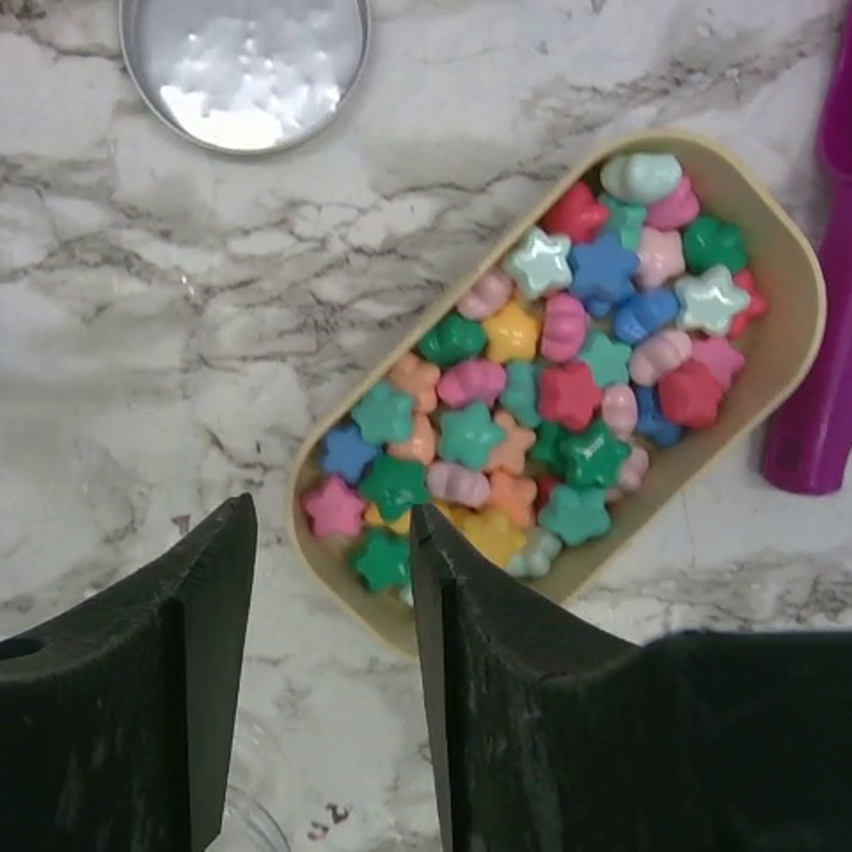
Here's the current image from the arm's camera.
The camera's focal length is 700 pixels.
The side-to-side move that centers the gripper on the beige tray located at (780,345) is 15.2 cm to the right.
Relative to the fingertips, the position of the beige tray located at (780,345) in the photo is higher.
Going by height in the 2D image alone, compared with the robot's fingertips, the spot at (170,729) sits lower.
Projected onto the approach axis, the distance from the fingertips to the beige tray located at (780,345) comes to 9.3 cm.
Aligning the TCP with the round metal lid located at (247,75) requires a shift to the left.
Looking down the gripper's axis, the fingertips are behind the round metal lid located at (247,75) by 17.4 cm.
